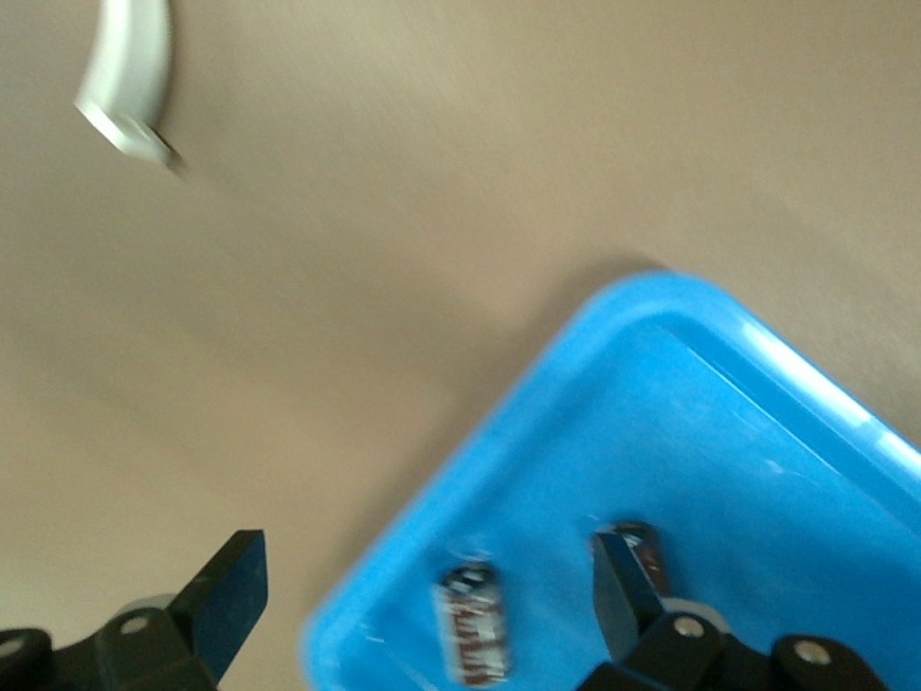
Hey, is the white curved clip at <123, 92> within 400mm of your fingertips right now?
yes
